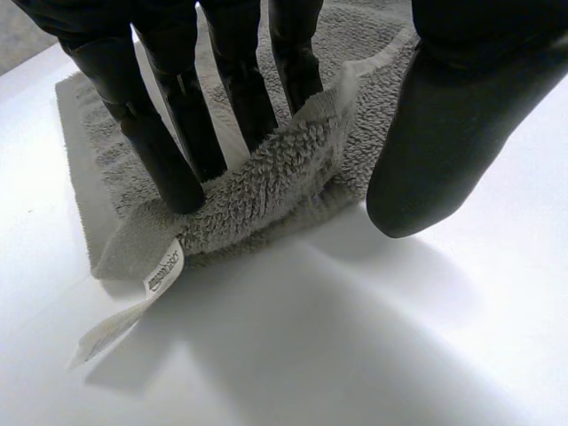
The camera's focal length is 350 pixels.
- the spot at pixel (29, 54) distance to camera: 53.2 cm
- estimated depth of the spot at pixel (23, 59): 53.0 cm
- range the spot at pixel (23, 59) to the spot at pixel (29, 54): 1.2 cm
